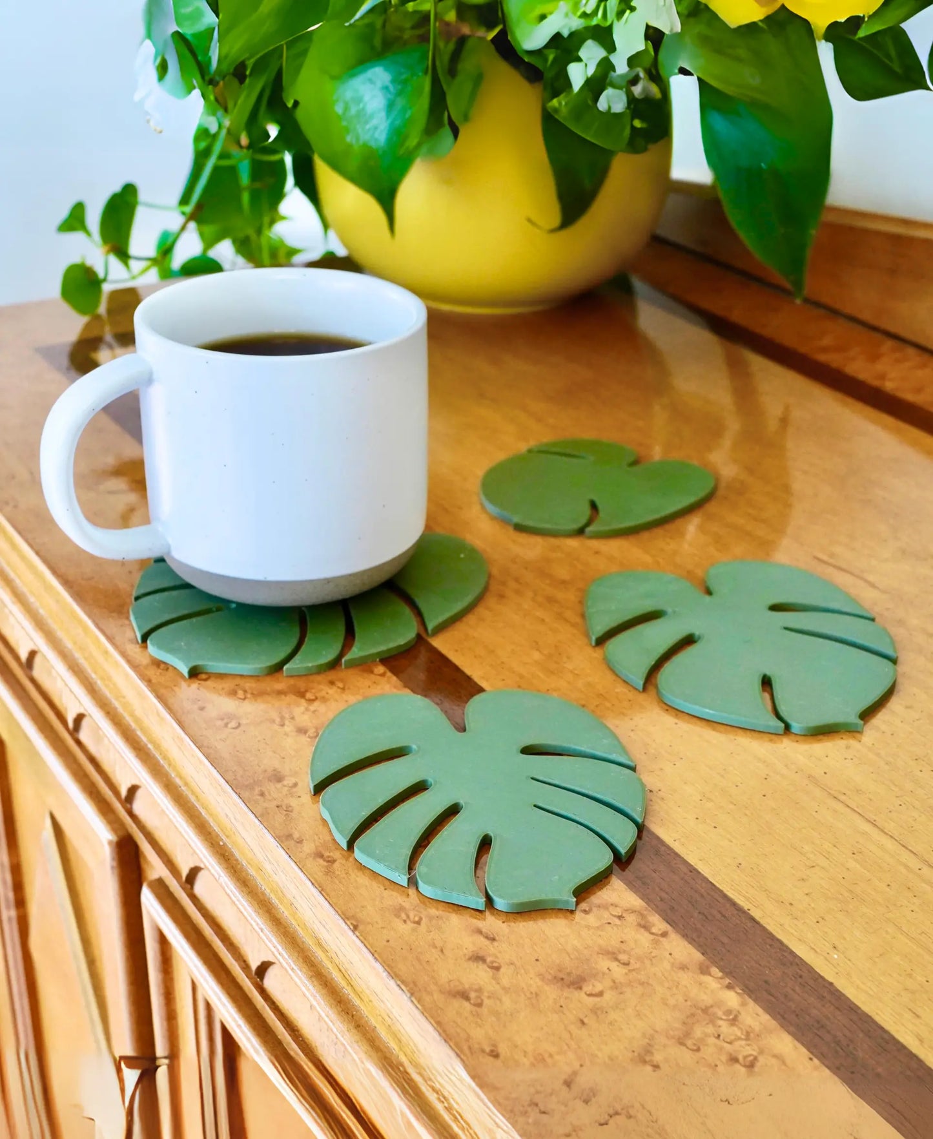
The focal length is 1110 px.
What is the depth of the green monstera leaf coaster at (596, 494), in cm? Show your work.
Edge pixels: (480, 484), (713, 492)
Actual span ≈ 11.0 cm
Apparent span = √((713 − 480)² + (492 − 484)²) = 233 px
Distance = focal length × actual span ÷ apparent span = 1110 × 11.0 ÷ 233 = 52.4 cm
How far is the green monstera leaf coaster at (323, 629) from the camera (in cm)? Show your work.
Edge pixels: (131, 622), (486, 588)
Actual span ≈ 13.6 cm
Apparent span = √((486 − 131)² + (622 − 588)²) = 357 px
Distance = focal length × actual span ÷ apparent span = 1110 × 13.6 ÷ 357 = 42.3 cm
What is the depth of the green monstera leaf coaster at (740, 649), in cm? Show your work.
Edge pixels: (585, 614), (897, 671)
Actual span ≈ 11.8 cm
Apparent span = √((897 − 585)² + (671 − 614)²) = 317 px
Distance = focal length × actual span ÷ apparent span = 1110 × 11.8 ÷ 317 = 41.3 cm
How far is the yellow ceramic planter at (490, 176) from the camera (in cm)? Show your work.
Edge pixels: (315, 176), (669, 176)
Actual span ≈ 21.0 cm
Apparent span = 669 − 315 = 354 px
Distance = focal length × actual span ÷ apparent span = 1110 × 21.0 ÷ 354 = 65.8 cm
